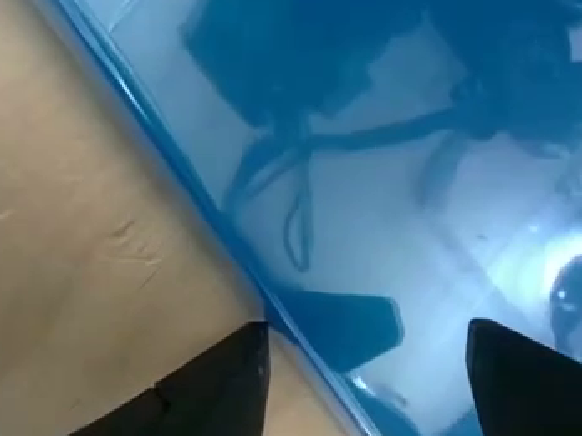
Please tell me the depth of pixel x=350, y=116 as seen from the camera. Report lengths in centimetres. 12.1 centimetres
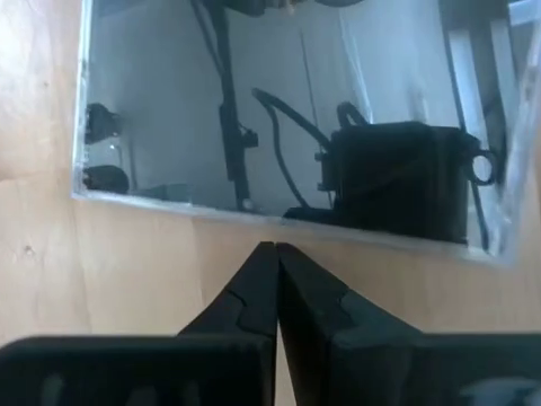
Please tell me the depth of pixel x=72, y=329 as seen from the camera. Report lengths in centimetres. 12.2 centimetres
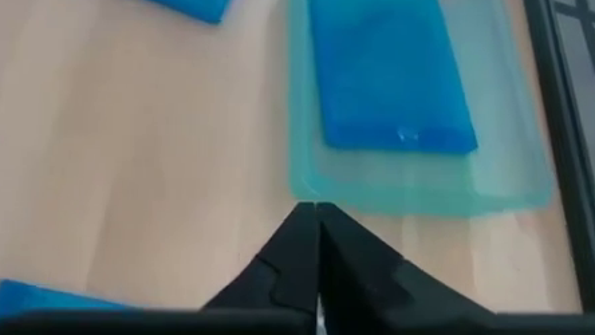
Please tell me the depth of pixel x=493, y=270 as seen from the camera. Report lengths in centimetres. 35.7 centimetres
